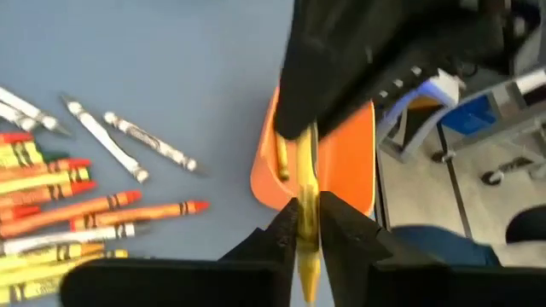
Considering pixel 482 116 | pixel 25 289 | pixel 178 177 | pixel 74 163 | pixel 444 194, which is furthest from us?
pixel 482 116

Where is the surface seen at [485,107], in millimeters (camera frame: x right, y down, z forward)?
(1494, -352, 1950)

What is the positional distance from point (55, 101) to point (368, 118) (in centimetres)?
27.4

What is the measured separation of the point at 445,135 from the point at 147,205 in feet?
7.68

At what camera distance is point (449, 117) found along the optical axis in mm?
2091

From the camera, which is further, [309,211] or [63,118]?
[63,118]

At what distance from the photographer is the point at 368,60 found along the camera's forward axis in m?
0.09

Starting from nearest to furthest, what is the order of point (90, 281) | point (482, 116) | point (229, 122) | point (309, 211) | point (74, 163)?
point (90, 281) < point (309, 211) < point (74, 163) < point (229, 122) < point (482, 116)

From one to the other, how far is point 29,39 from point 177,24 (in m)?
0.13

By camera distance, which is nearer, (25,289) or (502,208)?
(25,289)

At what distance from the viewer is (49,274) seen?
0.527 ft

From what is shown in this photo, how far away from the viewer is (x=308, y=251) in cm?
9.4

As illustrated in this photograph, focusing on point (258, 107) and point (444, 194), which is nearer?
point (258, 107)

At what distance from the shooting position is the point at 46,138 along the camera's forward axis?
0.634 feet

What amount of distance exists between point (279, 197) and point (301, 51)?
0.14m

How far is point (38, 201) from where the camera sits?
0.17 m

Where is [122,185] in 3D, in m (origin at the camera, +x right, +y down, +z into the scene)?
(-0.114, 0.022, 0.204)

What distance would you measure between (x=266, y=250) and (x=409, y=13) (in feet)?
0.31

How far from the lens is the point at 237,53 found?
0.32 m

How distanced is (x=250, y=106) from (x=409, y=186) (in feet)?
5.24

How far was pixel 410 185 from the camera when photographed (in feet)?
5.41

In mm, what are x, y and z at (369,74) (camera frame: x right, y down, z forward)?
(36, -31, 104)

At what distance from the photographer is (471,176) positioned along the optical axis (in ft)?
6.65
